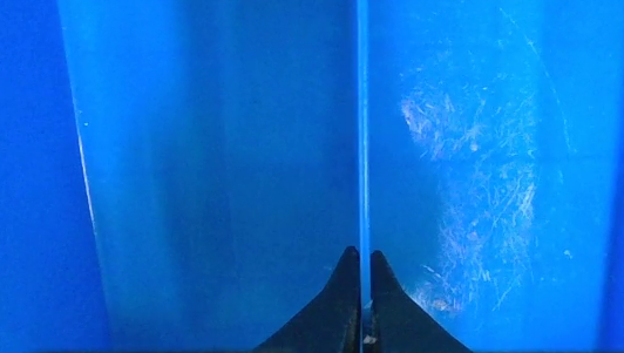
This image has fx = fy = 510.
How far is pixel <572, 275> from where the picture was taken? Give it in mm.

Maybe 155 millimetres.

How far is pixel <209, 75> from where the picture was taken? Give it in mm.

Maybe 150 millimetres.

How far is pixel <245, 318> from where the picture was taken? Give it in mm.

Maybe 166 millimetres.

